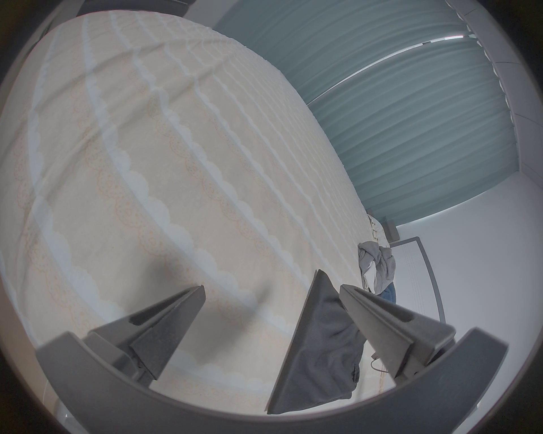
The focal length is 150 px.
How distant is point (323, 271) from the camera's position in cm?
24.5

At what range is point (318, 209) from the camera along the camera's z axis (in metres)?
0.33

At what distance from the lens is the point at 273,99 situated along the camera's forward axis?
0.40 m

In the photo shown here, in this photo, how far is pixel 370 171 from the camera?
130.5 cm

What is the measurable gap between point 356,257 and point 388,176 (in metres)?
1.31

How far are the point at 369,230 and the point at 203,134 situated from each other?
125.0 centimetres

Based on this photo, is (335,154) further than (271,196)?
Yes

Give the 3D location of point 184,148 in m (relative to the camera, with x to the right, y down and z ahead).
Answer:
(-0.093, -0.074, 0.135)

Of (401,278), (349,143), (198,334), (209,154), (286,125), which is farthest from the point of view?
(349,143)

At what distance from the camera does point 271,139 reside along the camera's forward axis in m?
0.28

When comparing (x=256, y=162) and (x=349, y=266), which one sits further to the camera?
(x=349, y=266)

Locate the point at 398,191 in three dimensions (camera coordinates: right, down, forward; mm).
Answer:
(1379, -277, 1268)

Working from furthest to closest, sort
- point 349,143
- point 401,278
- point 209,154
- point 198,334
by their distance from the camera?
point 349,143 → point 401,278 → point 209,154 → point 198,334

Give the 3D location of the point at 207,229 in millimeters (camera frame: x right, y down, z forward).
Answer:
(-59, 12, 130)

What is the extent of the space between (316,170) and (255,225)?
12.96 inches

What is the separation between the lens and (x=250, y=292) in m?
0.14

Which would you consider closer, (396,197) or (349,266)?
(349,266)

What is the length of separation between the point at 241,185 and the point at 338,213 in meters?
0.39

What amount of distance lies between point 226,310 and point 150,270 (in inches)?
2.85

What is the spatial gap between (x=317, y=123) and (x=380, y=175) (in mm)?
907

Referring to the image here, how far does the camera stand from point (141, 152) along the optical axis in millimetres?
99

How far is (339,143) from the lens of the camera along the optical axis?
1281 millimetres

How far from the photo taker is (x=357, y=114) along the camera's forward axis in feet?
3.49
